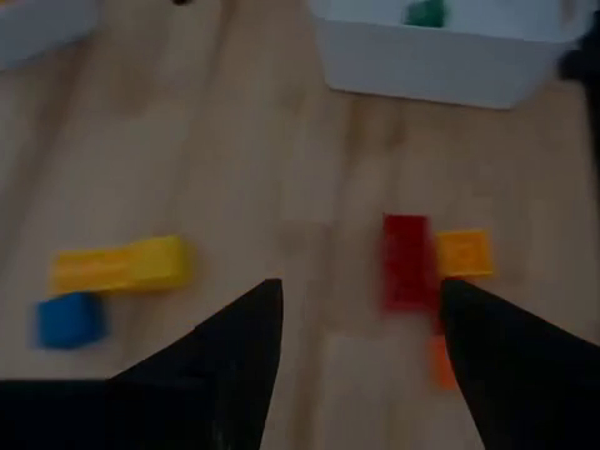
Of the surface at [118, 165] and the surface at [235, 391], the one with the larger depth is the surface at [118, 165].
Comparing how far the surface at [309, 194] and the surface at [248, 66] are from the camera, the farther is the surface at [248, 66].
Judging by eye, the surface at [171, 221] is 322 millimeters from the camera.
The picture puts the surface at [206, 269] at a depth of 304 millimeters.
The picture puts the surface at [124, 353] at a depth of 287 millimeters.
